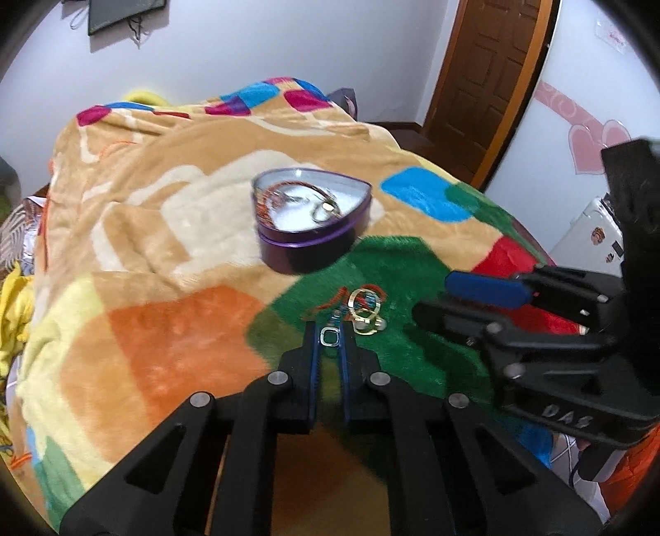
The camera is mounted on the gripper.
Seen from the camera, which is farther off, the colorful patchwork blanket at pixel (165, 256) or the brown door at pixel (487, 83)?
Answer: brown door
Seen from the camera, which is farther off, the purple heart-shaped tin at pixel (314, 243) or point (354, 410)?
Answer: purple heart-shaped tin at pixel (314, 243)
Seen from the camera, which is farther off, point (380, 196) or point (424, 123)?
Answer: point (424, 123)
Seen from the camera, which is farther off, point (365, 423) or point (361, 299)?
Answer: point (361, 299)
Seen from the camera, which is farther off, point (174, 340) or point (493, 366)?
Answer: point (174, 340)
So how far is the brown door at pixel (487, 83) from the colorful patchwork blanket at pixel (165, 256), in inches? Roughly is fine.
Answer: 80
